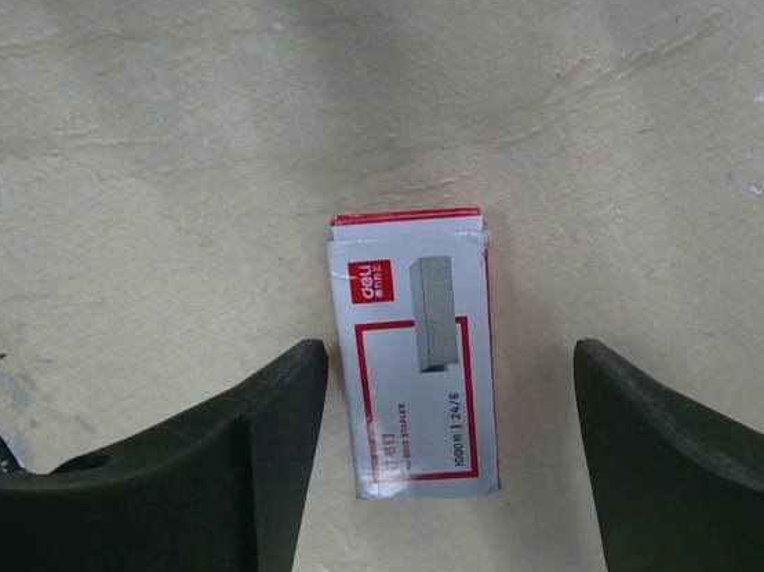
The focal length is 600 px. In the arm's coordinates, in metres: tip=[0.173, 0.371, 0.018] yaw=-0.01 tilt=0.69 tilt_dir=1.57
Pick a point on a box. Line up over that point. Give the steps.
Box: at (408, 259)
Going straight down, the gripper lands at: (449, 350)
Gap right in the picture ≈ -0.009 m
Gap up in the picture ≈ 0.024 m
Picture right, in the arm's axes = (cos(yaw), sin(yaw)) = (cos(-0.01), sin(-0.01)) = (1.000, -0.010)
Picture up, in the arm's axes = (-sin(yaw), cos(yaw)) = (0.010, 1.000)
Move = gap right * picture right + gap up * picture up = -0.009 * (1.000, -0.010) + 0.024 * (0.010, 1.000) = (-0.009, 0.024) m
Goal = tip + move = (0.173, 0.371) + (-0.009, 0.024) = (0.164, 0.395) m
Length of the move = sqrt((-0.009)^2 + 0.024^2) = 0.026 m
Lined up to begin with (within 0.02 m)? 0.026 >= 0.02, so no
